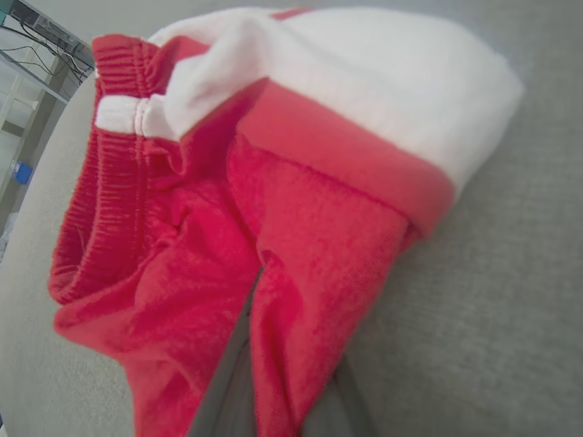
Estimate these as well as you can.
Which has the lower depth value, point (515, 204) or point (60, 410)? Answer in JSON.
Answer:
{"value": "point (515, 204)"}
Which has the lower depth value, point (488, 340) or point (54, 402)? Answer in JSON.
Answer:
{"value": "point (488, 340)"}
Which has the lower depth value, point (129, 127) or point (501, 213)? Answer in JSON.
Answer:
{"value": "point (501, 213)"}
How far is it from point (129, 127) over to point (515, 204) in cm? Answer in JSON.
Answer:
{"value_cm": 12.0}
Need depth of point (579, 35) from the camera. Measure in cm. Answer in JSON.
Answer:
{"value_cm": 8.0}
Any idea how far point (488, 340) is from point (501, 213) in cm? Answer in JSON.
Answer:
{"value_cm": 3.1}
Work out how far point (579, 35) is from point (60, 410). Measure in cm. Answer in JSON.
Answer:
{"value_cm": 32.6}
